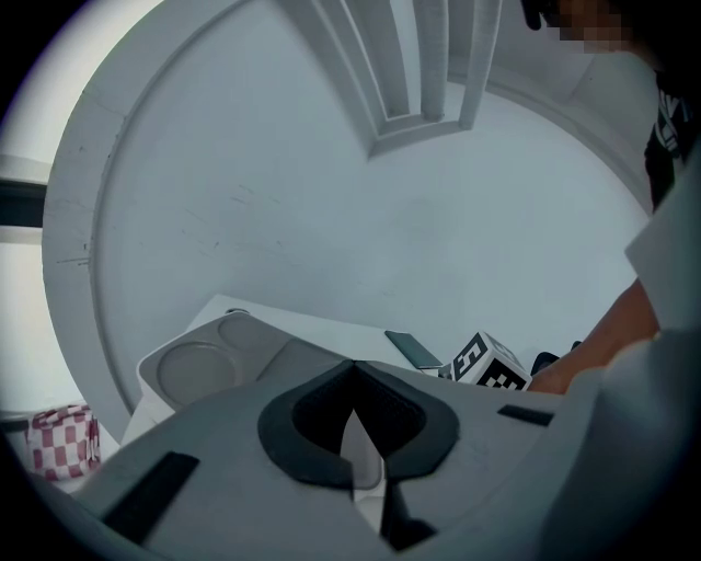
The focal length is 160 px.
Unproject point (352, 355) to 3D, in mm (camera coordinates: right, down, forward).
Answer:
(2, 203, 419)

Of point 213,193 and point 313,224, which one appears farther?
point 313,224

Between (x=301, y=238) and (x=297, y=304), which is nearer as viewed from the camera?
(x=301, y=238)

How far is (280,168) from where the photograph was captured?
0.442 meters

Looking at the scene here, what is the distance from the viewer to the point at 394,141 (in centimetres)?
80.0

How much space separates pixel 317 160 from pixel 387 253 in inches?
20.68

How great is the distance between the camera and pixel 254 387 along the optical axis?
0.061 metres

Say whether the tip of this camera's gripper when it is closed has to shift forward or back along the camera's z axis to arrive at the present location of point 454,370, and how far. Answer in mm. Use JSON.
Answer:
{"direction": "forward", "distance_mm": 58}

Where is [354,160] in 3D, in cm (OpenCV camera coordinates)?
(1.5, -62.5, 75.3)

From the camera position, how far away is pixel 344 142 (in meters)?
0.629

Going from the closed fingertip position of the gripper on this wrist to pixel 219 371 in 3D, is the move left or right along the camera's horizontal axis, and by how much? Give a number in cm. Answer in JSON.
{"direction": "left", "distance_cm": 14.9}

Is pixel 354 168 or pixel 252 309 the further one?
pixel 354 168

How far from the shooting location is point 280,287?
2.246 feet

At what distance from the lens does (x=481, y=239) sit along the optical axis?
657mm

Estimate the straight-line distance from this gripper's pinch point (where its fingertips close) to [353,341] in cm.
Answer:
41.4

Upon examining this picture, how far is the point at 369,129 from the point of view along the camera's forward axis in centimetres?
73.0

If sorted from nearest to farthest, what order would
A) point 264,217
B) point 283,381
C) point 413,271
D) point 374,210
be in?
point 283,381
point 264,217
point 413,271
point 374,210

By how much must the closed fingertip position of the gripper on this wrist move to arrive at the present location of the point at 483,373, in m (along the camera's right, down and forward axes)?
(0.119, 0.036, 0.011)

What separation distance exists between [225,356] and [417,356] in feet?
1.861

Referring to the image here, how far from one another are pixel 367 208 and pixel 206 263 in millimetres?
765

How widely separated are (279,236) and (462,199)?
2.816ft

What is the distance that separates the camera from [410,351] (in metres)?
0.558

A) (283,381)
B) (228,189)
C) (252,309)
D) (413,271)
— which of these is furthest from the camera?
(413,271)

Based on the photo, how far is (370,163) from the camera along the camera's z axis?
0.849m

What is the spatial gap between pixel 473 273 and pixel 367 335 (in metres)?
0.573

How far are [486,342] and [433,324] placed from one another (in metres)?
0.656

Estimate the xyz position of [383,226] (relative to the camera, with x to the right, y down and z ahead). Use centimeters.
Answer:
(16.8, -27.7, 82.0)
